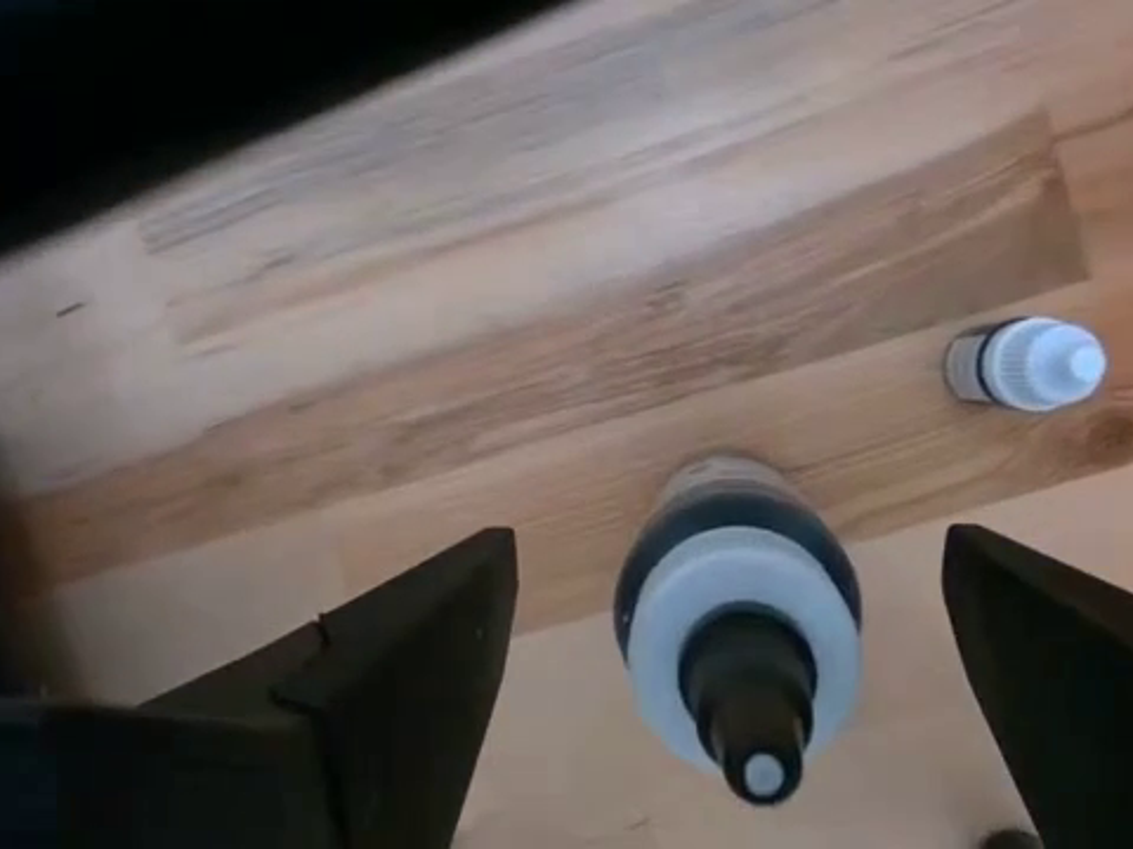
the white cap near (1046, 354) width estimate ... 2.3 cm
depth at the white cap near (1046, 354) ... 13.6 cm
